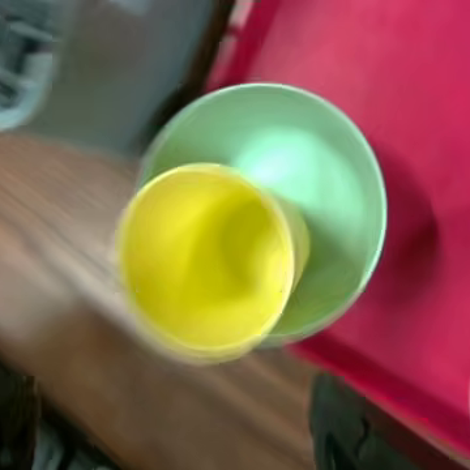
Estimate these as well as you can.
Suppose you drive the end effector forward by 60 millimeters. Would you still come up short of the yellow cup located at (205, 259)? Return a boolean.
true

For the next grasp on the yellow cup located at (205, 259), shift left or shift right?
Hmm, right.

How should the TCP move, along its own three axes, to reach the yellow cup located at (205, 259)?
It's 17 millimeters to the right, 38 millimeters down and 134 millimeters forward in the gripper's frame.

